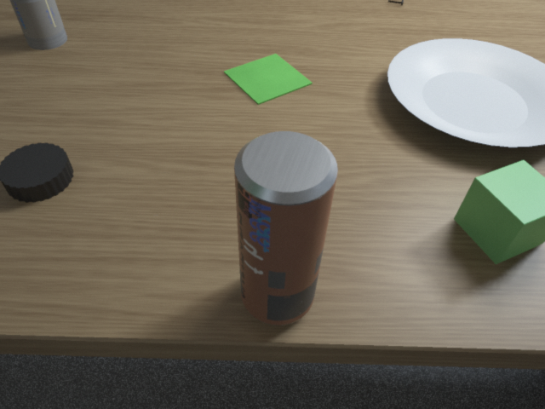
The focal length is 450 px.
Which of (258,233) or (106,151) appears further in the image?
(106,151)

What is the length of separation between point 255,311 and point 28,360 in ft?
3.76

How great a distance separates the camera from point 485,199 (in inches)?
13.34

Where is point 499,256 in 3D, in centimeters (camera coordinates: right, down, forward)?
(17.4, 4.0, 34.4)

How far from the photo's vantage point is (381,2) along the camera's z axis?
64.7 centimetres

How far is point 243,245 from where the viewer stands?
0.847 feet

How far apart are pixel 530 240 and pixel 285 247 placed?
0.22 m

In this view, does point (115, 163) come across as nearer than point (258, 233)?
No

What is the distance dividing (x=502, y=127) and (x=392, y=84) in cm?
11.9

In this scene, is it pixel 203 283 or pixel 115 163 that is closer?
pixel 203 283

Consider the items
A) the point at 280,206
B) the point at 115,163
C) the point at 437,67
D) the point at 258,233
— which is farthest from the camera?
the point at 437,67

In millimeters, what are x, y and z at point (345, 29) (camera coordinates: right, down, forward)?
(96, -230, 591)

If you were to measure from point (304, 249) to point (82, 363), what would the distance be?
1150mm

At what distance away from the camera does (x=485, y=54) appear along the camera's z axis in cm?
52.8

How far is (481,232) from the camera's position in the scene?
0.35 metres

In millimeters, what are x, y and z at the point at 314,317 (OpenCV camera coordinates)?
(30, 80, 317)

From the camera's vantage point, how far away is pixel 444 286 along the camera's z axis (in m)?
0.34

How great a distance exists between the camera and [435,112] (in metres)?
0.47

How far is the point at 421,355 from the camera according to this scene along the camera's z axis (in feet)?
1.02

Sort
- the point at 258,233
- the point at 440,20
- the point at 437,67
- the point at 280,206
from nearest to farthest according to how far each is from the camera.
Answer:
1. the point at 280,206
2. the point at 258,233
3. the point at 437,67
4. the point at 440,20

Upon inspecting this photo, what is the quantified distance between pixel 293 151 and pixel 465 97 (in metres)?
0.34

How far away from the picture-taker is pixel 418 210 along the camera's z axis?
386 millimetres

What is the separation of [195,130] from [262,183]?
0.25m
